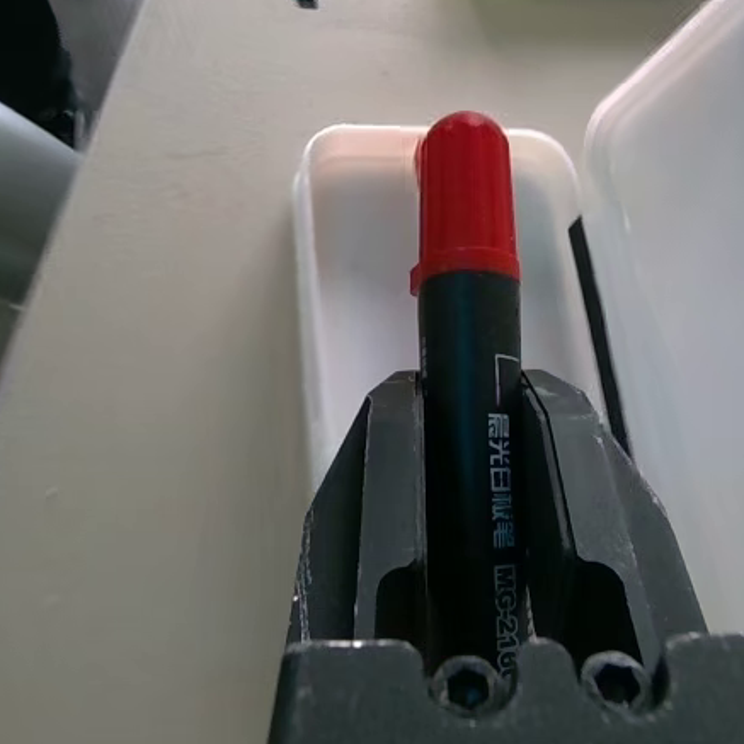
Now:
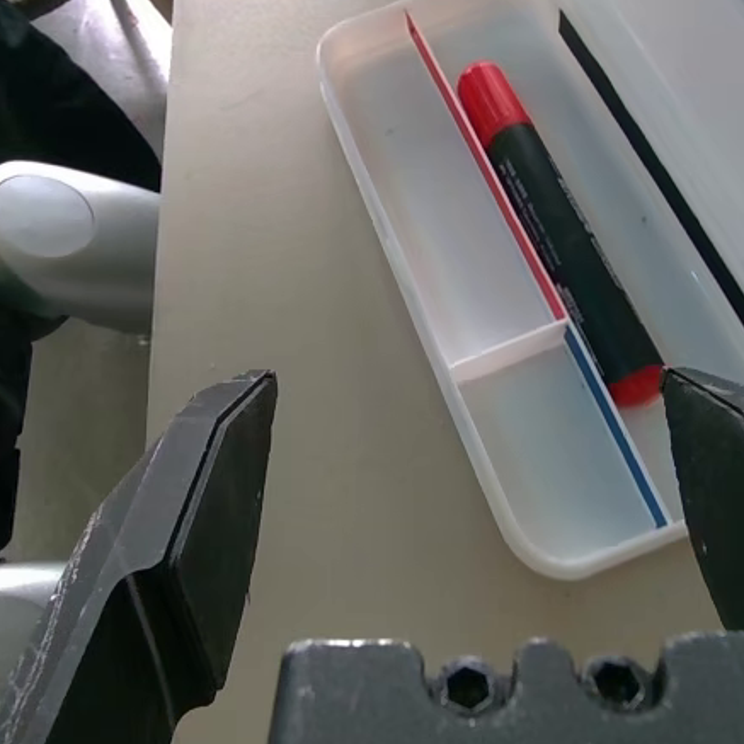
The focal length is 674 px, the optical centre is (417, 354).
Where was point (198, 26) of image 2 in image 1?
[173, 27]
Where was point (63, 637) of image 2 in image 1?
on the gripper
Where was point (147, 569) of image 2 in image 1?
on the gripper
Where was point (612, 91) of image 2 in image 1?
[599, 320]
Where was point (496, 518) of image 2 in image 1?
out of view
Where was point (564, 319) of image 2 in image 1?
hidden
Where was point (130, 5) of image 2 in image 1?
out of view
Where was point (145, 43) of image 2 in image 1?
out of view
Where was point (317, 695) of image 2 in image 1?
on the gripper
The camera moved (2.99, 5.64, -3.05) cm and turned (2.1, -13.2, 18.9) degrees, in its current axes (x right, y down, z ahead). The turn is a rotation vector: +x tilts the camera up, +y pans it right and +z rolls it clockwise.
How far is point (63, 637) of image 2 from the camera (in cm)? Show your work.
In image 1: it moves with the camera, so can't triangulate
Depth by eye ≈ 6.6 cm
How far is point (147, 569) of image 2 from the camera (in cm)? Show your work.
In image 1: it moves with the camera, so can't triangulate
Depth by eye ≈ 7.3 cm
